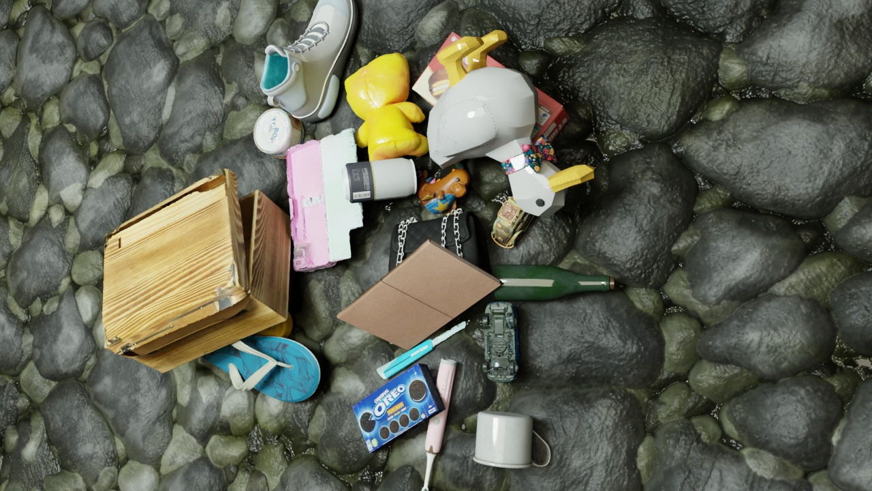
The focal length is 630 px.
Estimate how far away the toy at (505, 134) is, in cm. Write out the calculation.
Opposite edges: (440, 49), (547, 214)
Actual span ~ 27.9 cm
Apparent span = sqrt((547 - 440)**2 + (214 - 49)**2) = 197 px
Depth = focal length * actual span / apparent span = 630 * 27.9 / 197 = 89.2 cm
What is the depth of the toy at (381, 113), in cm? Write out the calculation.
Opposite edges: (378, 57), (401, 157)
Actual span ~ 17.4 cm
Apparent span = sqrt((401 - 378)**2 + (157 - 57)**2) = 103 px
Depth = focal length * actual span / apparent span = 630 * 17.4 / 103 = 106.4 cm
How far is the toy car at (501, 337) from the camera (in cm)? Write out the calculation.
Opposite edges: (498, 301), (501, 382)
Actual span ~ 12.3 cm
Apparent span = sqrt((501 - 498)**2 + (382 - 301)**2) = 81 px
Depth = focal length * actual span / apparent span = 630 * 12.3 / 81 = 95.7 cm
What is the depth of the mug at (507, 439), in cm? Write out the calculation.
Opposite edges: (474, 449), (550, 448)
Actual span ~ 11.0 cm
Apparent span = sqrt((550 - 474)**2 + (449 - 448)**2) = 76 px
Depth = focal length * actual span / apparent span = 630 * 11.0 / 76 = 91.2 cm
